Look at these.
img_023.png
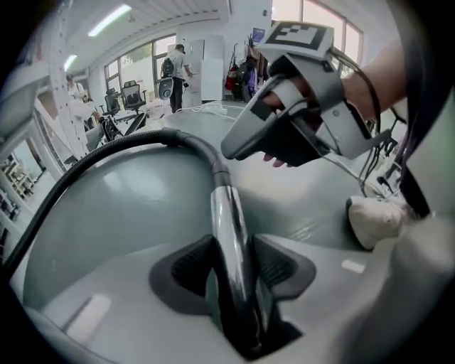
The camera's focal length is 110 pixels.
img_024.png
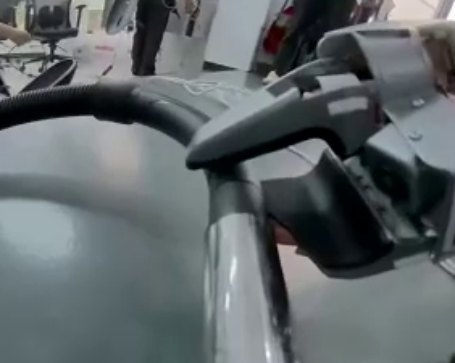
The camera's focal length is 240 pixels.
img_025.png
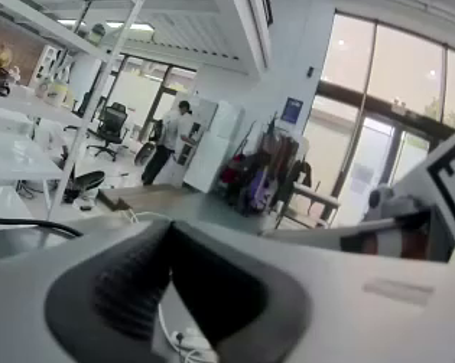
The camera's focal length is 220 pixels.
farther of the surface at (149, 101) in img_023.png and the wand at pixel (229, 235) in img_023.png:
The surface at (149, 101) in img_023.png.
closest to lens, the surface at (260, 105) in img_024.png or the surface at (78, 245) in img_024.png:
The surface at (260, 105) in img_024.png.
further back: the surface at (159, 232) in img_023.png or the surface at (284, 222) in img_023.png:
The surface at (284, 222) in img_023.png.
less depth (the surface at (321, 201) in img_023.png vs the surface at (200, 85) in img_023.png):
The surface at (321, 201) in img_023.png.
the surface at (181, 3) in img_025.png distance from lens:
88.1 inches.
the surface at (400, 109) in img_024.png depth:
3.8 inches.
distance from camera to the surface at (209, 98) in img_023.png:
87.5 inches.
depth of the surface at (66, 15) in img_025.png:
121.7 inches.
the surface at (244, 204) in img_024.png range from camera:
5.2 inches.
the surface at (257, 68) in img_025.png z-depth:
137.2 inches.
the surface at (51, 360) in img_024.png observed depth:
4.2 inches.
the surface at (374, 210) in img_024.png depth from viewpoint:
4.8 inches.
